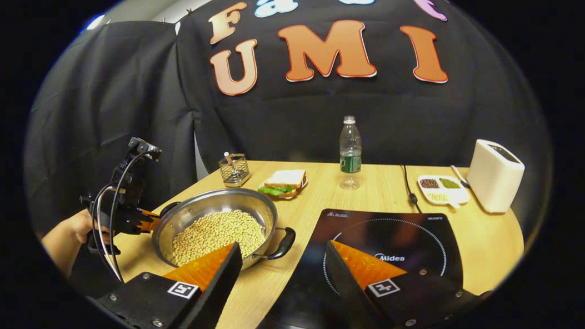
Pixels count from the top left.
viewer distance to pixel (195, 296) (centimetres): 5.4
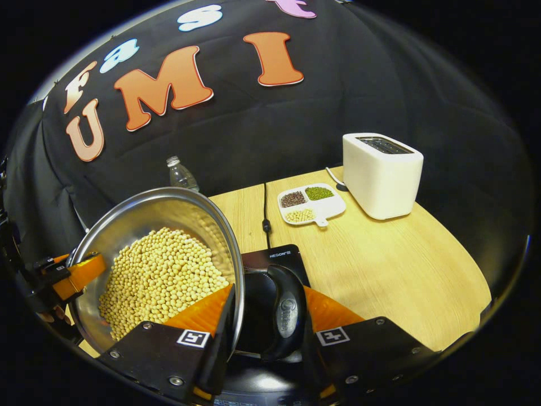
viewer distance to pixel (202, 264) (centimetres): 19.3
